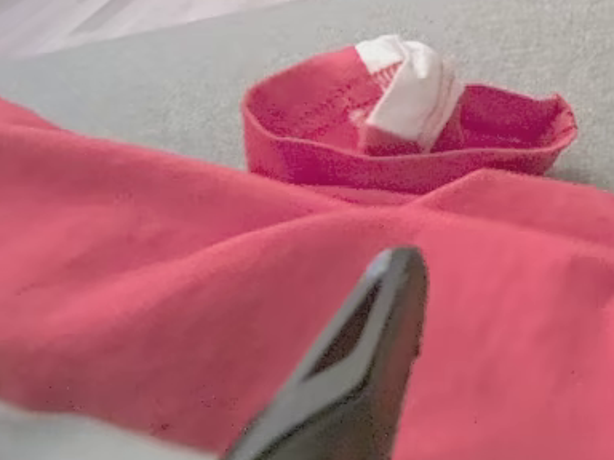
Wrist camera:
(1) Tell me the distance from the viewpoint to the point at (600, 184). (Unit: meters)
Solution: The depth is 0.214m.
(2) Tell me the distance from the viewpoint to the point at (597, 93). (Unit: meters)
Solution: The depth is 0.250m.
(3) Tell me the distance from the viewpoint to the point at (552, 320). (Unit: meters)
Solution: The depth is 0.151m.
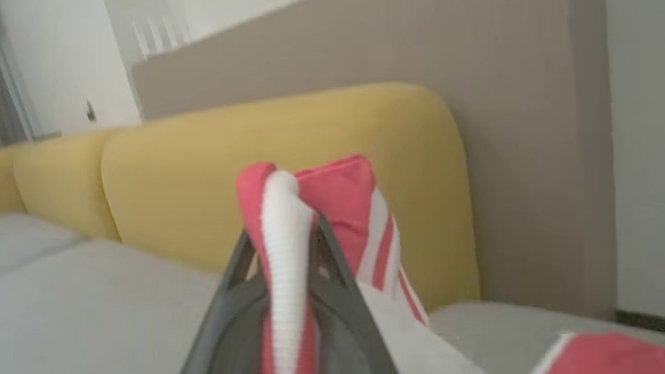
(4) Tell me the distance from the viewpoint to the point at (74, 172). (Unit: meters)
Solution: The depth is 1.522m.
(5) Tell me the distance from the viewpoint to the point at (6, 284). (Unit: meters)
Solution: The depth is 1.088m.
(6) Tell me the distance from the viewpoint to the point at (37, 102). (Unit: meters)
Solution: The depth is 2.540m.
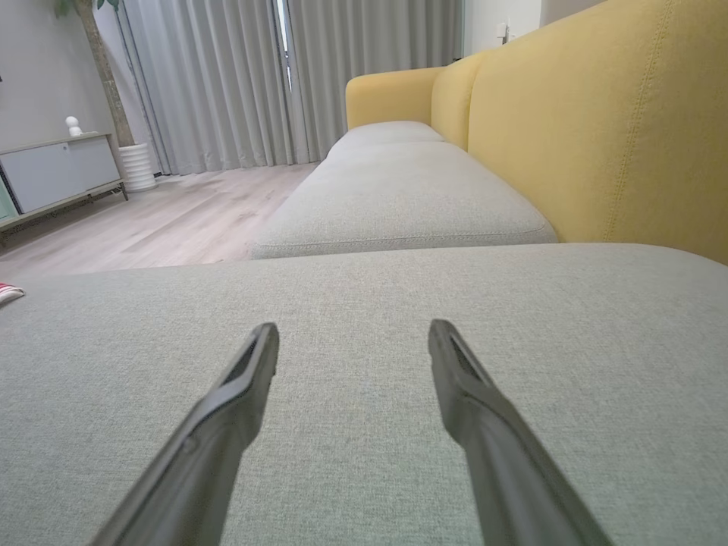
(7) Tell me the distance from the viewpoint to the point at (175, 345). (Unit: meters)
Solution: The depth is 0.292m.
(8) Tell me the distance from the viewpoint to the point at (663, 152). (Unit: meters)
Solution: The depth is 0.519m.
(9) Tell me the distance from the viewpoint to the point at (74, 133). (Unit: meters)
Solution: The depth is 2.593m.
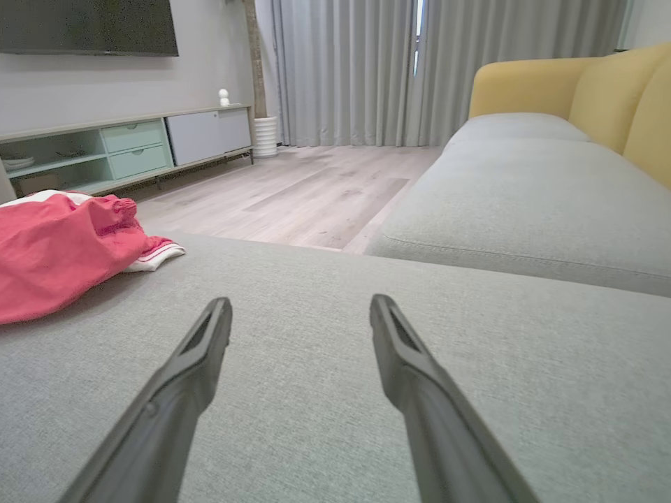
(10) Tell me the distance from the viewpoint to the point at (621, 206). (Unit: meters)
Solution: The depth is 0.629m.
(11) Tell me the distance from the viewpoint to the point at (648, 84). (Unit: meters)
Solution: The depth is 1.221m.
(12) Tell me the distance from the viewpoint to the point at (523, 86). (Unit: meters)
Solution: The depth is 2.387m.
